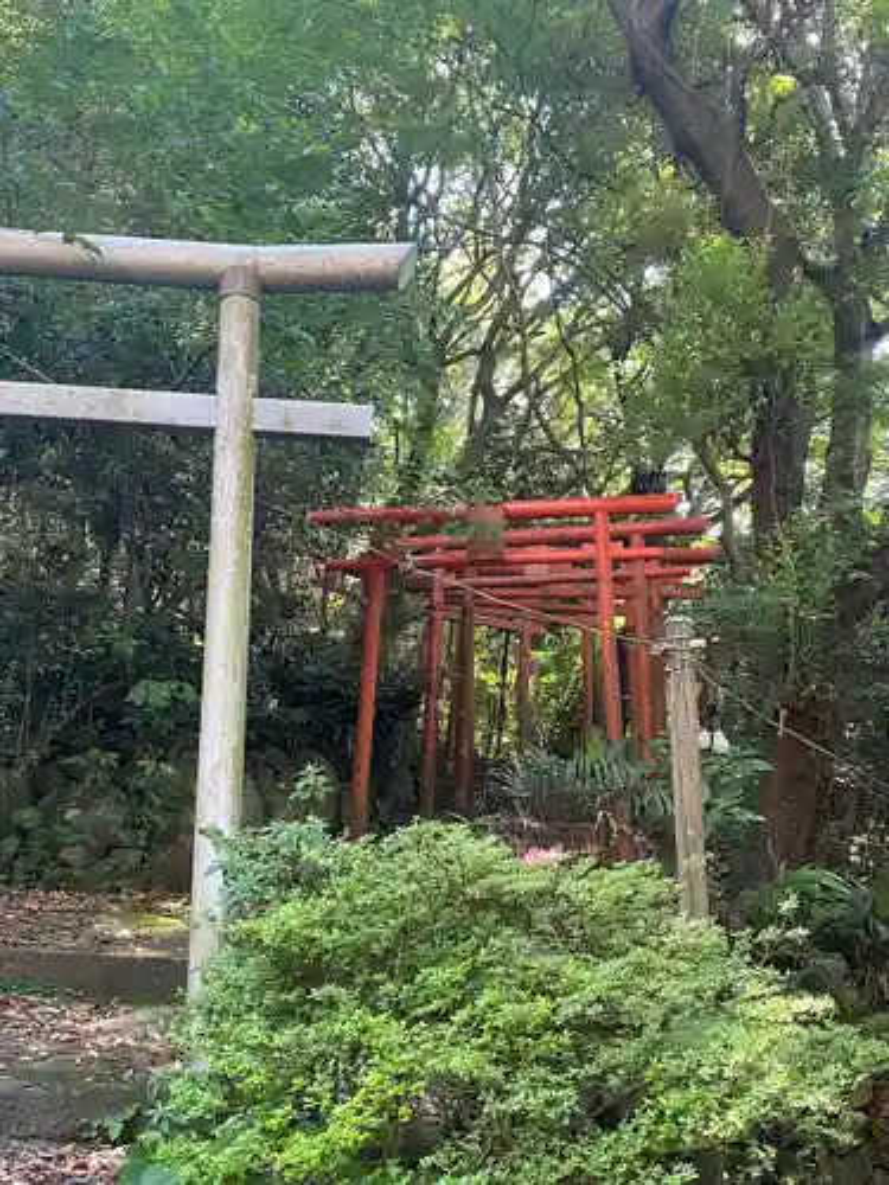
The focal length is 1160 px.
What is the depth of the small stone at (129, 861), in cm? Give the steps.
Opposite edges: (110, 858), (143, 858)
True span ≈ 22.7 cm
Span in the image = 143 - 110 = 33 px
Distance from the camera = focal length × true span / span in the image = 1160 × 22.7 / 33 = 797.9 cm
